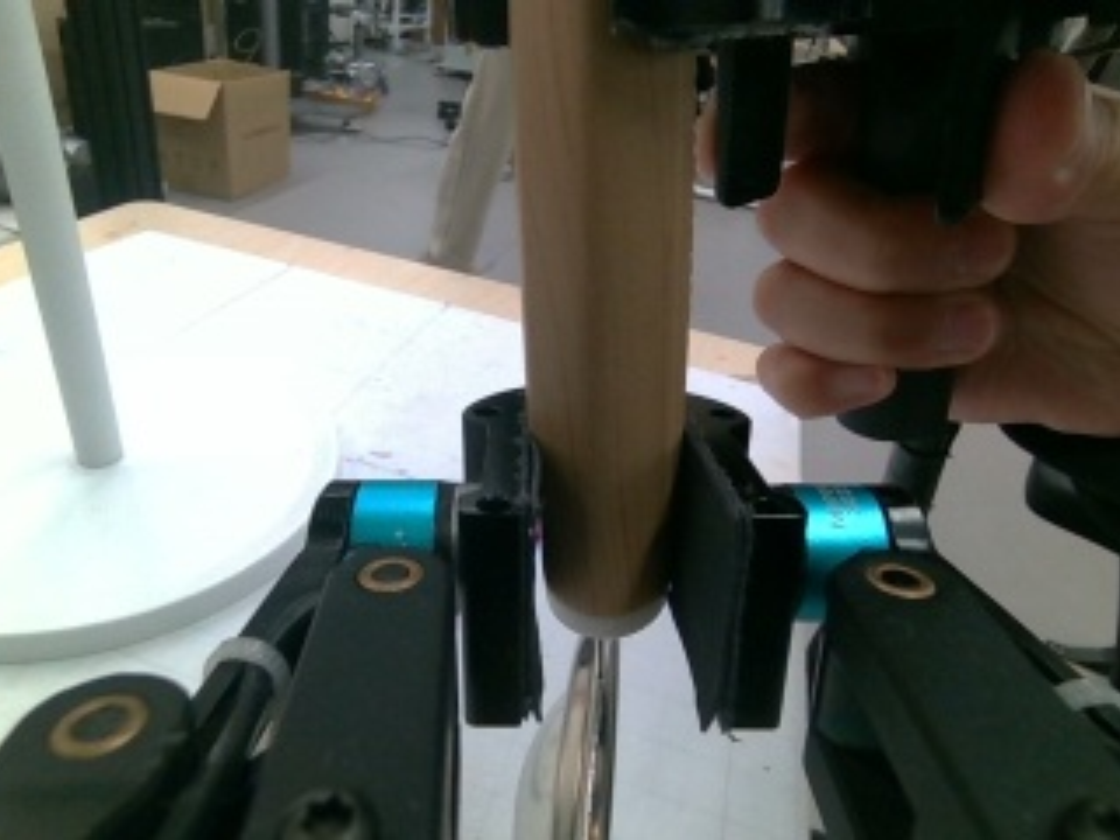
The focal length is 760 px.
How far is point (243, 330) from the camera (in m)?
0.470
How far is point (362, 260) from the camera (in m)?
0.610
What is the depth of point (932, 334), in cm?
14.5
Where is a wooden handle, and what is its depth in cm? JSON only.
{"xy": [614, 491], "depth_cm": 8.9}
